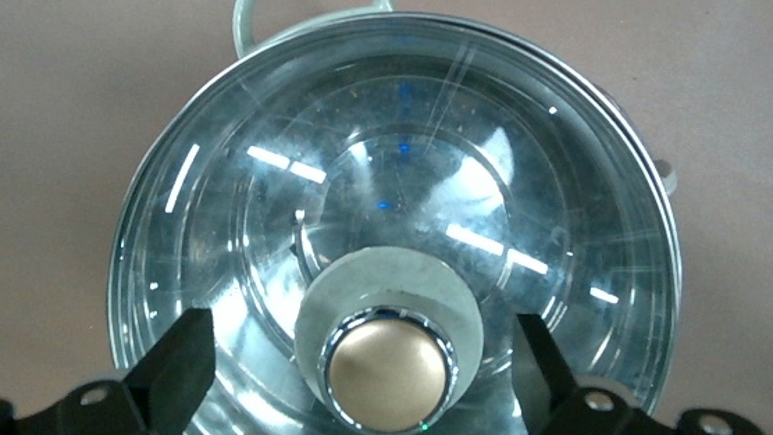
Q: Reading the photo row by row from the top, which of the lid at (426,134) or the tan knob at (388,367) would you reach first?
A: the lid
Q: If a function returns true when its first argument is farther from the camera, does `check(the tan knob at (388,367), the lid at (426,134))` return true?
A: no
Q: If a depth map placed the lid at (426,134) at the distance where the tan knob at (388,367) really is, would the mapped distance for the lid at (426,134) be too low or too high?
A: too low
